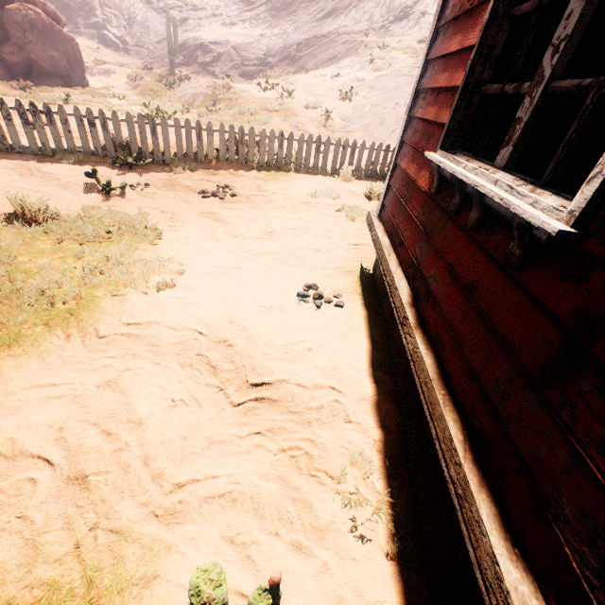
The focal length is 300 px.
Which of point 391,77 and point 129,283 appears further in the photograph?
point 391,77

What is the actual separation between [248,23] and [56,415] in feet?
175

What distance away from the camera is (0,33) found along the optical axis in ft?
52.7

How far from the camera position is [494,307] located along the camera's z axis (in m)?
1.28

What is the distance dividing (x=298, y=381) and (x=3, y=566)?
1885 mm

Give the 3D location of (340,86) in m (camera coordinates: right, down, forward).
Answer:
(2.04, -11.51, 16.12)

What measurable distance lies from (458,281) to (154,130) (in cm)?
791

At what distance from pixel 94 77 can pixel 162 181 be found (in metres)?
28.4

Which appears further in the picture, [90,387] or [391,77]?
[391,77]

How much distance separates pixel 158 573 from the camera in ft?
4.89

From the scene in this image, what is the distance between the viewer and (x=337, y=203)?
20.3 ft

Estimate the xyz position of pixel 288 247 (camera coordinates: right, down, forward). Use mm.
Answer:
(-200, -807, 4414)

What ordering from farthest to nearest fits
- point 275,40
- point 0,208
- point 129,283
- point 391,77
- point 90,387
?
point 275,40
point 391,77
point 0,208
point 129,283
point 90,387

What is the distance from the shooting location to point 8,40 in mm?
16469

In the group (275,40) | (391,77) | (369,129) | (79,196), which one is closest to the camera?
(79,196)

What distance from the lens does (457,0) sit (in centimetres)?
226

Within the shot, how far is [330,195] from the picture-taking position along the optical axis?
6.44 meters

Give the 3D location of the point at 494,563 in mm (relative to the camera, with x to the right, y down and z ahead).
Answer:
(596, 810, 938)

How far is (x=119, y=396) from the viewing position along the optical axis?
7.43 ft

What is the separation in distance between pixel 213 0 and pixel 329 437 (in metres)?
60.9

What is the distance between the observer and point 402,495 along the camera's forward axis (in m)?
1.96

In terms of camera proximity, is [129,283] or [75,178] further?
[75,178]

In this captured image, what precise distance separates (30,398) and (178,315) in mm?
1274
